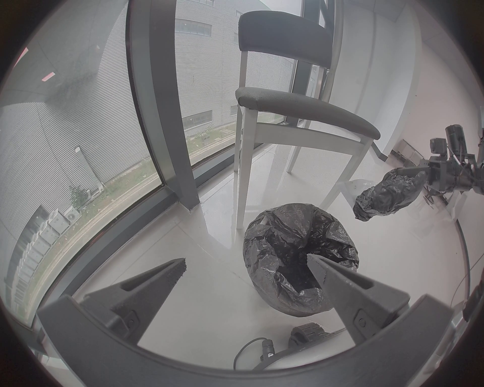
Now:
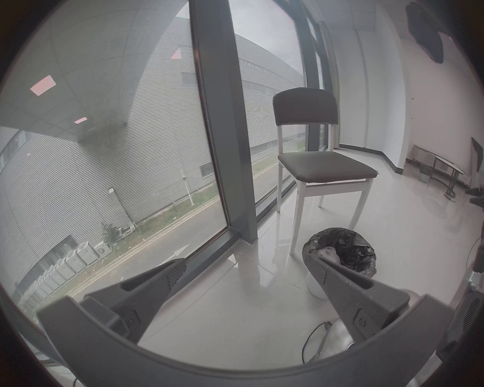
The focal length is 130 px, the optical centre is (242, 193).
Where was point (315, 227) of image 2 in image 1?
[278, 199]
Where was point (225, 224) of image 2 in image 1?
[161, 183]
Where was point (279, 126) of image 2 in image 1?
[244, 53]
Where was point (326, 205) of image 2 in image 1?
[298, 171]
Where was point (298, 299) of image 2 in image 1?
[237, 293]
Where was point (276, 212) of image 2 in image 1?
[233, 172]
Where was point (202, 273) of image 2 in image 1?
[127, 245]
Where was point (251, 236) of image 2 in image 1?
[187, 200]
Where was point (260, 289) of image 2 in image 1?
[190, 273]
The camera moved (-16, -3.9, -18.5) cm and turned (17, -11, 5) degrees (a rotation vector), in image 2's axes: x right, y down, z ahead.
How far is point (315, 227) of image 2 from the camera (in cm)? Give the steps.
Same point in image 1: (278, 199)
Lens distortion: too large to triangulate
Depth by eye: about 74.2 cm
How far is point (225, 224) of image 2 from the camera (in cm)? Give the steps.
Same point in image 1: (161, 183)
Lens distortion: too large to triangulate
Depth by eye: about 77.9 cm
